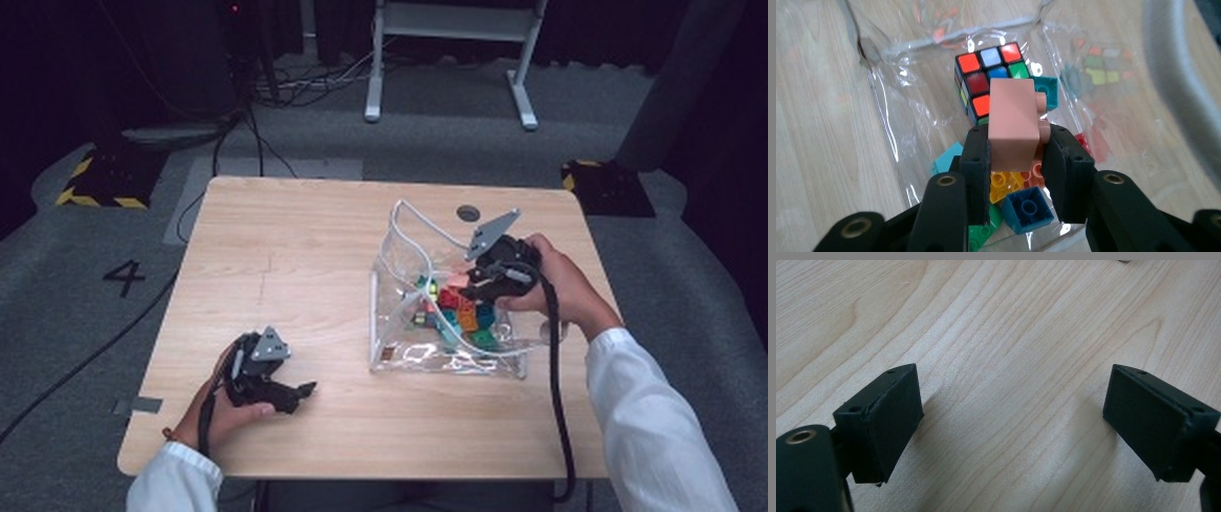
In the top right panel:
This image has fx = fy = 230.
[request] What's the distance from my viewpoint to the pink brick near <1014, 115>, in inches? No need to be exact. Digits only.
[reply] 4
[request] Depth to the surface at <892, 106>, please. (Unit: inches) No need to be exact. Digits only.
[reply] 9
[request] Which is further off, the surface at <1098, 180> or the surface at <1000, 151>?
[reply] surface at <1000, 151>
[request] How far back from the lens is the surface at <1098, 211>, in inches? No need to be exact. Digits only.
[reply] 3
[request] Estimate, in the real 3D scene, the distance from the pink brick near <1014, 115> to the surface at <892, 106>. (Unit: inches) No need to be exact. Digits only.
[reply] 7
[request] what depth is the surface at <788, 129> at
(Unit: inches) No need to be exact. Digits only.
[reply] 8
[request] Can you tell if the surface at <842, 44> is more than 4 inches away from the camera?
[reply] yep
